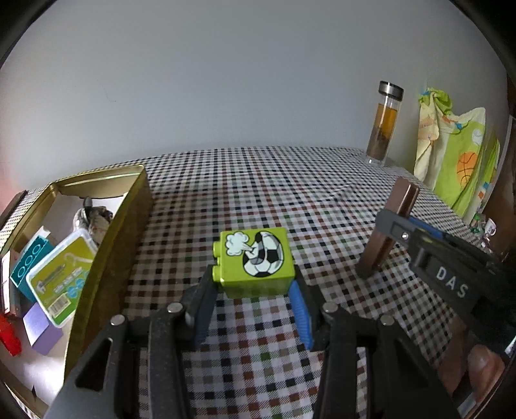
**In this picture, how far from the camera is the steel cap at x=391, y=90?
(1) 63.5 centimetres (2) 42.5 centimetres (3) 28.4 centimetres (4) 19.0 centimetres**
3

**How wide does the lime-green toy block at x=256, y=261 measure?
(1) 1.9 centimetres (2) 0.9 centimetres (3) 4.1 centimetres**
3

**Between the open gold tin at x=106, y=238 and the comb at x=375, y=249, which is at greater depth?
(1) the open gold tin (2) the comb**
2

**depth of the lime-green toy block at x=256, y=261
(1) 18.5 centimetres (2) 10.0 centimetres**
2

